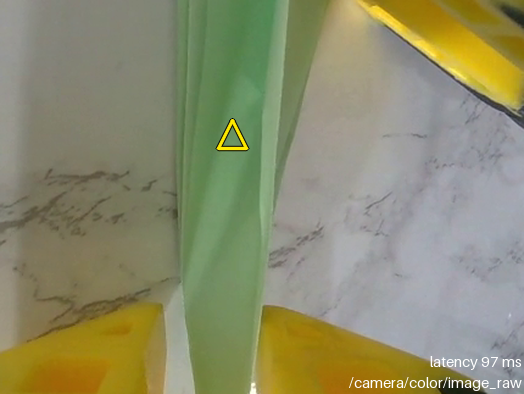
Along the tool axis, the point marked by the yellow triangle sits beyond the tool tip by 0.020 m.
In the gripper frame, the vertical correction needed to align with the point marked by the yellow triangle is 0.034 m up.
